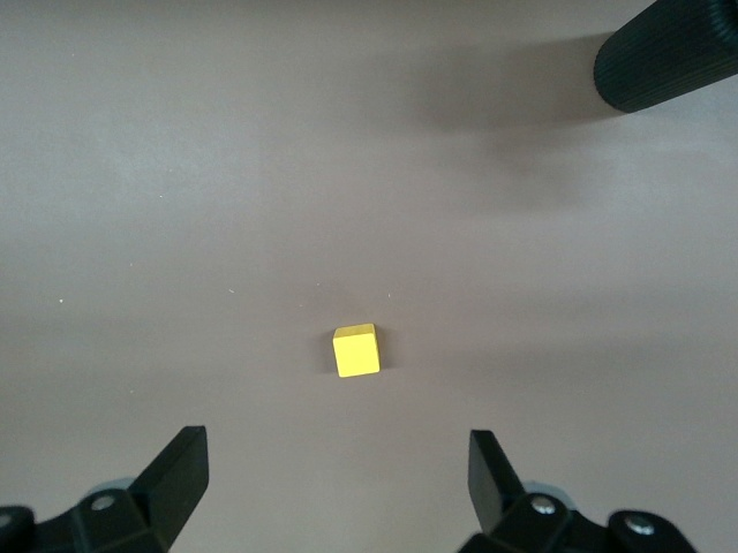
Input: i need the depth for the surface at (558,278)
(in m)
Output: 0.562 m
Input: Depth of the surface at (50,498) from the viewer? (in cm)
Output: 61.2 cm
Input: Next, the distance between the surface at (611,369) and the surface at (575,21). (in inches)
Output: 17.0 in
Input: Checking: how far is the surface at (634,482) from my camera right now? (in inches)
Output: 23.8 in
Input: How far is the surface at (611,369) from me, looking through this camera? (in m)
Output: 0.580 m
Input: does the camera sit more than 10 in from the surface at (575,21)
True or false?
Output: true
